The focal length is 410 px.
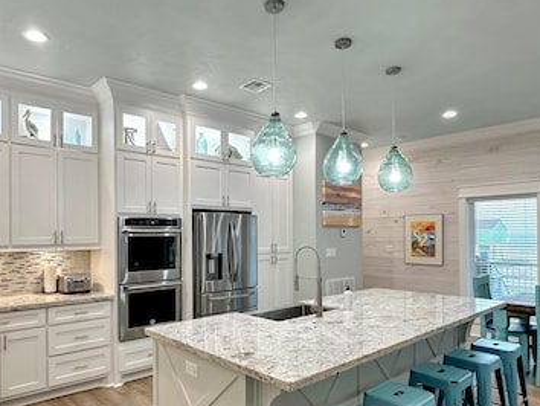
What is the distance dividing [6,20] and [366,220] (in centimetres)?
576

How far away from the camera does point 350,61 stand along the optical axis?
11.7 feet

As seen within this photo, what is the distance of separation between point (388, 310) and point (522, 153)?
3776 millimetres

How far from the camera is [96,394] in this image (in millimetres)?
3489

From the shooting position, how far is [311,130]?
536 centimetres

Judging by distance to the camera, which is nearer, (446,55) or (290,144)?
(290,144)

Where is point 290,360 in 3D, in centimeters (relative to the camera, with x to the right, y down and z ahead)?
(8, 70, 179)

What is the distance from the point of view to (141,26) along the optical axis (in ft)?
9.34

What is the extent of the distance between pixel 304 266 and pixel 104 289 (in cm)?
271

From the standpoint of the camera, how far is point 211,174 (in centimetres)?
453

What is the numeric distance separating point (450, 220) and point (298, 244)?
2316 millimetres

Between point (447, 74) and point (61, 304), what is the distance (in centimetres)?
396

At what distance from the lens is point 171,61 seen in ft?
11.2

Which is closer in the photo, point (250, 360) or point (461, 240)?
point (250, 360)

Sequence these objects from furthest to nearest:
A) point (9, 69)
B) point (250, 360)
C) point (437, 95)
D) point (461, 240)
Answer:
point (461, 240)
point (437, 95)
point (9, 69)
point (250, 360)

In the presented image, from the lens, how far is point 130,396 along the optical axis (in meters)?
3.48

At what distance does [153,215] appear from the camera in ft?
13.2

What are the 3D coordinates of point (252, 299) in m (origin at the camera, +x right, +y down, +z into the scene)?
(-0.23, 1.13, 4.69)

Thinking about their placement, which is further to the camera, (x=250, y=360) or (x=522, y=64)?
(x=522, y=64)

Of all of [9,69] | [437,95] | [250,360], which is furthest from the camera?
[437,95]

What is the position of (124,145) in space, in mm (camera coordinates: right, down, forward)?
(-1413, -536, 3874)

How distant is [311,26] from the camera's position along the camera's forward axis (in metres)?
2.95

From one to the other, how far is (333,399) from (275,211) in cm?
315
